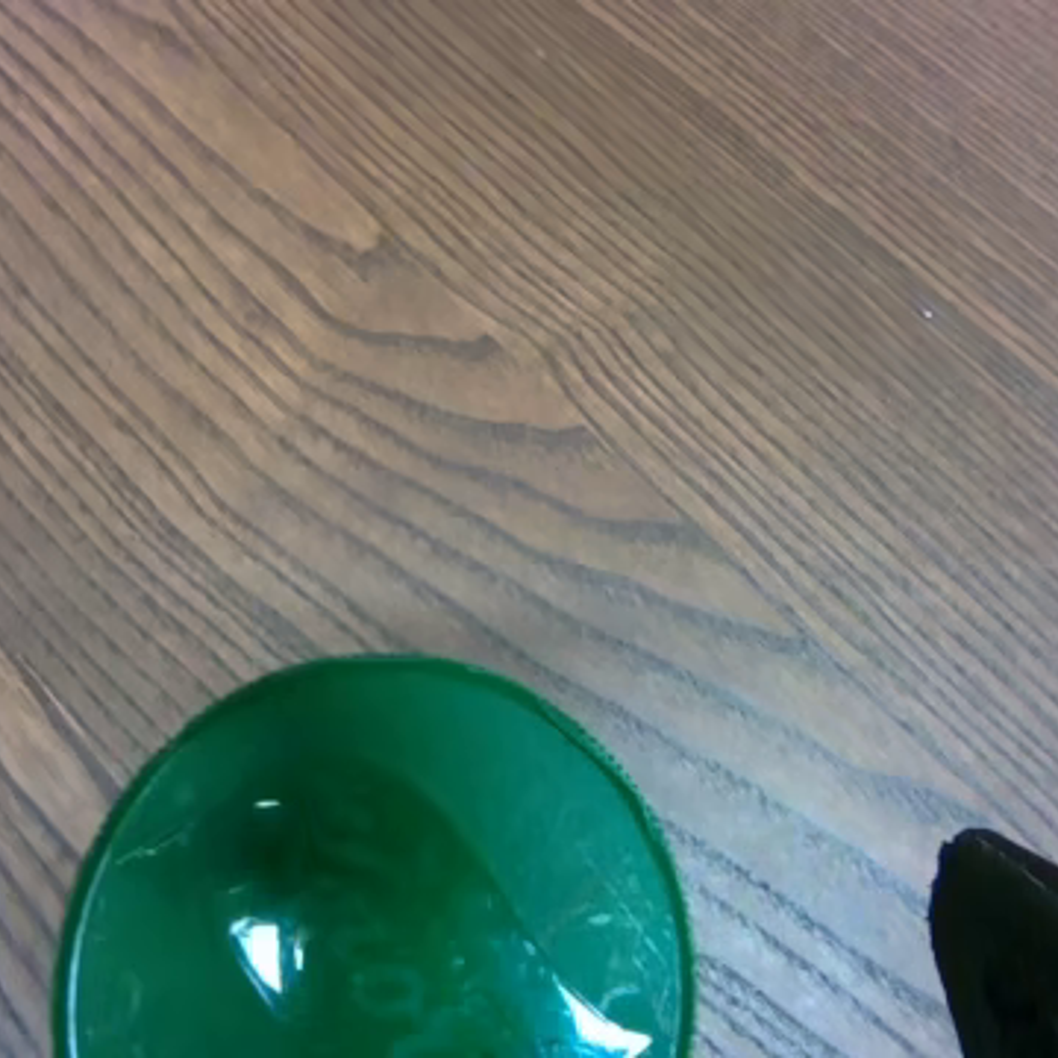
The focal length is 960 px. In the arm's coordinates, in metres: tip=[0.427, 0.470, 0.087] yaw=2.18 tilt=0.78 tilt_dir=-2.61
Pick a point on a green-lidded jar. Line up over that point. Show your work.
Green-lidded jar: at (380, 877)
Where the gripper would land: (474, 874)
Offset right in the image: about -0.009 m
Offset up in the image: about 0.000 m
Image right, in the arm's axes = (cos(yaw), sin(yaw)) = (cos(2.18), sin(2.18)) = (-0.572, 0.820)
Image up, in the arm's axes = (-sin(yaw), cos(yaw)) = (-0.820, -0.572)
Move = offset right * image right + offset up * image up = -0.009 * (-0.572, 0.820) + 0.000 * (-0.820, -0.572) = (0.005, -0.007) m
New position = tip + move = (0.427, 0.470) + (0.005, -0.007) = (0.432, 0.463) m
Distance to move = sqrt(0.005^2 + (-0.007)^2) = 0.009 m
Lined up before moving (within 0.02 m)? 0.009 < 0.02, so yes
